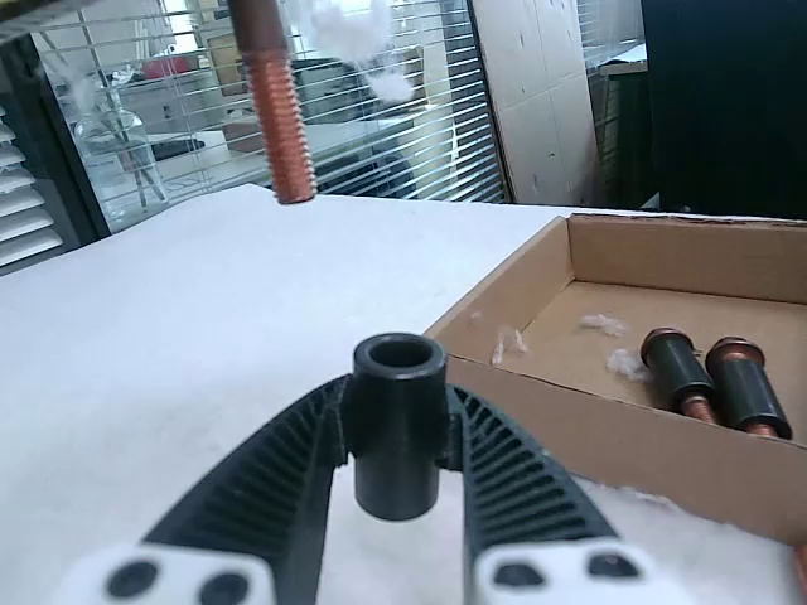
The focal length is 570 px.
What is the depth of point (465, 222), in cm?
49.8
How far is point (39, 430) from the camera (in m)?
0.301
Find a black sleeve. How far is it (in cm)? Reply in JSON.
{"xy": [397, 421], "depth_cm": 11.3}
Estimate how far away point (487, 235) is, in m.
0.458
